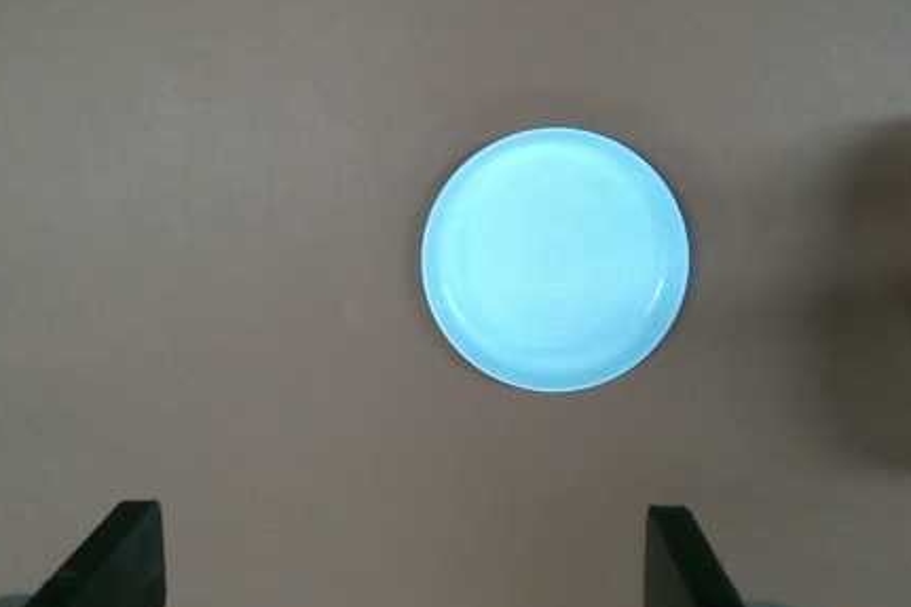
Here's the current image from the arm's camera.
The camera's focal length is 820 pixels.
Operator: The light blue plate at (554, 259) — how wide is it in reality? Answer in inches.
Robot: Close to 7.4in.
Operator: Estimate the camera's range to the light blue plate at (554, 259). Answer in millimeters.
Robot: About 588mm.
